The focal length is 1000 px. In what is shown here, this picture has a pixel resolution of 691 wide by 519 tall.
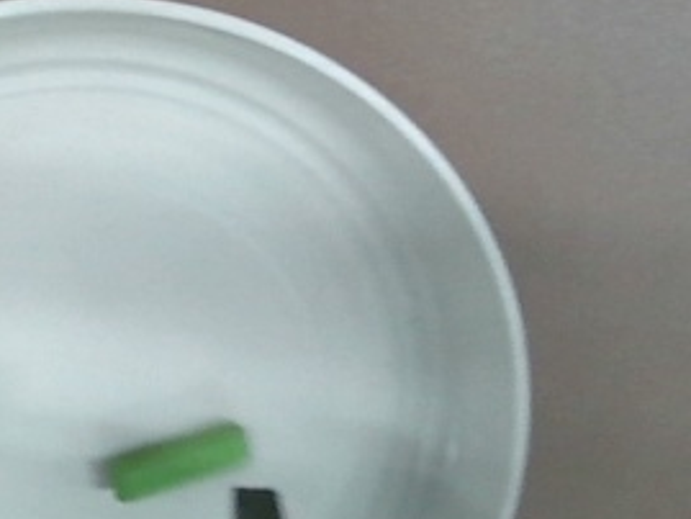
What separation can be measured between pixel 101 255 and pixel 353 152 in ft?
0.192

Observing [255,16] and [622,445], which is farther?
[622,445]

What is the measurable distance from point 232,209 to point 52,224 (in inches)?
1.56

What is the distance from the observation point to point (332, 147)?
21.4 cm

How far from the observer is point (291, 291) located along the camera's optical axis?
229mm

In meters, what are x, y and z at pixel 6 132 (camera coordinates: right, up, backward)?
(-0.070, 0.026, -0.196)

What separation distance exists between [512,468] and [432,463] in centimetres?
1.8

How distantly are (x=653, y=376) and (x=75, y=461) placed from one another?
0.490ft

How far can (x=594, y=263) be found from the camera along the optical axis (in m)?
0.261

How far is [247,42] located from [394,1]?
0.152ft

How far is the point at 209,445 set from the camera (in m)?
0.231

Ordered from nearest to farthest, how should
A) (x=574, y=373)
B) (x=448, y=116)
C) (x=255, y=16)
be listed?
(x=255, y=16)
(x=448, y=116)
(x=574, y=373)

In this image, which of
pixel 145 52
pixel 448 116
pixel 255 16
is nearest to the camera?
pixel 145 52

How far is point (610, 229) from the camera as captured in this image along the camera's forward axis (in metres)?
0.259

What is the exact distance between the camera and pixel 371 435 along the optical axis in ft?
0.798

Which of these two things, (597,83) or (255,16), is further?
(597,83)

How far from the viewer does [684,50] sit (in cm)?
25.2

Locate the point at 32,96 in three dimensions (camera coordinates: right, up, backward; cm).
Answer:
(-6.3, 3.3, -19.4)

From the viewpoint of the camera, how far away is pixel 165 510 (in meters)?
0.235

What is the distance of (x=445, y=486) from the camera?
0.802 feet

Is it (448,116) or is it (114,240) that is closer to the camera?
(114,240)

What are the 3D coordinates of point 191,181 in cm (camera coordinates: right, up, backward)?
(-3.4, 1.7, -21.4)
